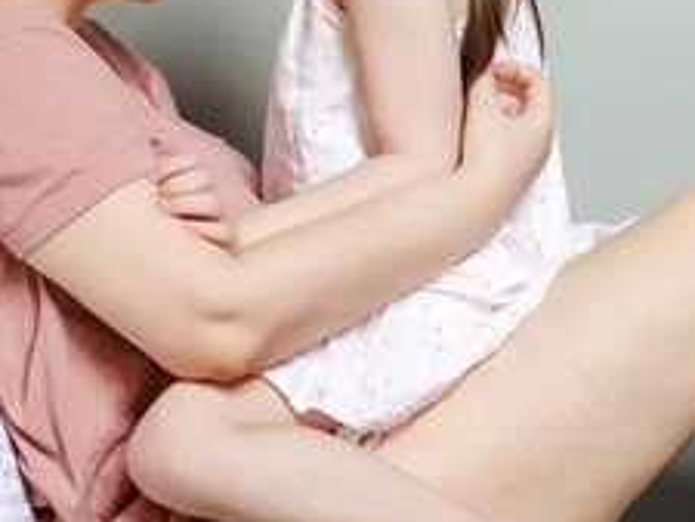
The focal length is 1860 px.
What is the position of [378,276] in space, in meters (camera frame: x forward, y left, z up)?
(1.30, -0.02, -0.01)

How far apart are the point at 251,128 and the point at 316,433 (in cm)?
62

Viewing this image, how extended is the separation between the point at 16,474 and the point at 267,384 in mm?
185

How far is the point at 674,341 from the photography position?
4.38ft

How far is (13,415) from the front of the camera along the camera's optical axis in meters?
1.34

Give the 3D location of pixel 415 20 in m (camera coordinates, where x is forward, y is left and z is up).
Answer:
(1.41, -0.05, 0.18)

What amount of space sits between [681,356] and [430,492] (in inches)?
8.5

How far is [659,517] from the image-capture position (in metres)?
1.80

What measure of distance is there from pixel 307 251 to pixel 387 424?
0.46ft

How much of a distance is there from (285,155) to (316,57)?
9cm

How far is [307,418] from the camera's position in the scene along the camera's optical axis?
4.31 feet

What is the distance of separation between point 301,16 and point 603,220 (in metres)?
0.43

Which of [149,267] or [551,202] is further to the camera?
[551,202]

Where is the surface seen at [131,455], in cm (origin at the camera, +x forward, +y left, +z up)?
(127, 14, -13)

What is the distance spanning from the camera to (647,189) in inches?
71.4

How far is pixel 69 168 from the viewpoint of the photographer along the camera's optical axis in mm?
1258

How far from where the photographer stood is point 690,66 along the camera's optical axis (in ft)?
5.95

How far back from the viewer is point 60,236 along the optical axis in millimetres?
1257

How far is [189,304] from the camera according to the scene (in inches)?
49.2

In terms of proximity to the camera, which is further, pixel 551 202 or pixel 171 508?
pixel 551 202
